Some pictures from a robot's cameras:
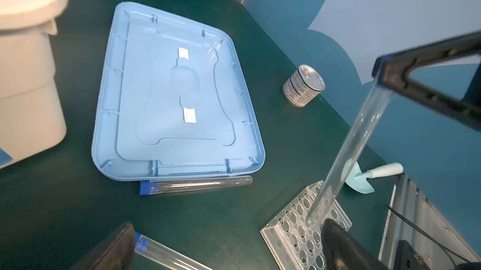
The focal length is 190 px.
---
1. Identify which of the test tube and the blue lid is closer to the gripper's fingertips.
test tube
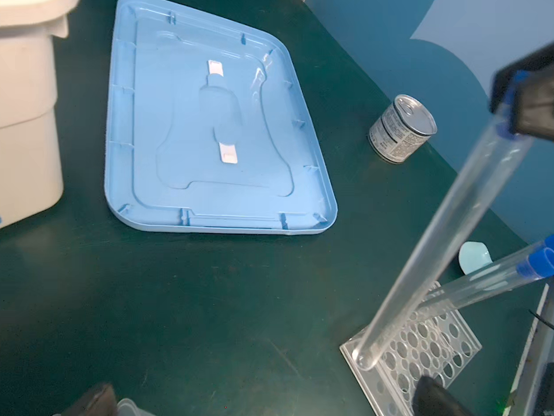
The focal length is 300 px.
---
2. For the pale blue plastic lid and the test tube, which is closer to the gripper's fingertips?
test tube
